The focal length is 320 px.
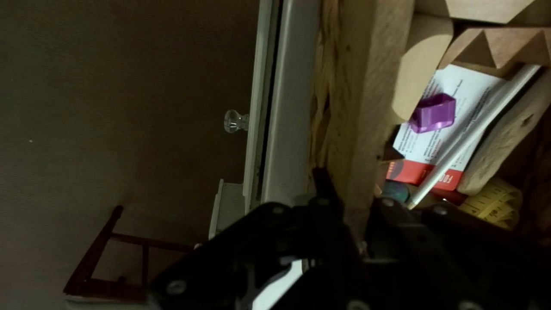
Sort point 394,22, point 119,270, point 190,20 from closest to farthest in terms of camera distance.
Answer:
point 394,22
point 190,20
point 119,270

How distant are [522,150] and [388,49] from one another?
221 mm

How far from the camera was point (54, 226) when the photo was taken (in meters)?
1.443

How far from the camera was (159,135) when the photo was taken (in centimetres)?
124.7

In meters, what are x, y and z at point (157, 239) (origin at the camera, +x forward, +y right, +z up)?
(1.503, -0.571, -0.394)

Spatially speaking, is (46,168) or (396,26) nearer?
(396,26)

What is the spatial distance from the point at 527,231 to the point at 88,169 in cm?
144.3

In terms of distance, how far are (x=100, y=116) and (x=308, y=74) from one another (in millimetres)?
1198

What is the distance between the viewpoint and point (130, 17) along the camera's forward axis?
1.042 m

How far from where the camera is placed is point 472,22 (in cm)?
18.1

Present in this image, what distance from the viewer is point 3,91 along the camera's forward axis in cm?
114.0

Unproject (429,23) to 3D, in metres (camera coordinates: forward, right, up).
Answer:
(0.179, 0.086, 0.076)

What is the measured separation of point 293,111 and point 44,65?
1225 millimetres

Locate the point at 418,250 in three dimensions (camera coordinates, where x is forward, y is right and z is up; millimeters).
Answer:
(91, 40, -27)

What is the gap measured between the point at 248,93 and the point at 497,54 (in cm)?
102.6

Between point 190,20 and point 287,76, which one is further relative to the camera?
point 190,20

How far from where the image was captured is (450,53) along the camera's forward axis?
0.188m

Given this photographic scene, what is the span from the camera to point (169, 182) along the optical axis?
135.5 centimetres

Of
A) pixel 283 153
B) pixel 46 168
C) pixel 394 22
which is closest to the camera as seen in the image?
pixel 394 22

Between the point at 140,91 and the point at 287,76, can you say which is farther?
the point at 140,91

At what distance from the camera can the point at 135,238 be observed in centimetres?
131.5

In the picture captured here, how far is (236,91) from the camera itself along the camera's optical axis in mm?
1166

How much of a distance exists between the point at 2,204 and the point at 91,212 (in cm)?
36.7
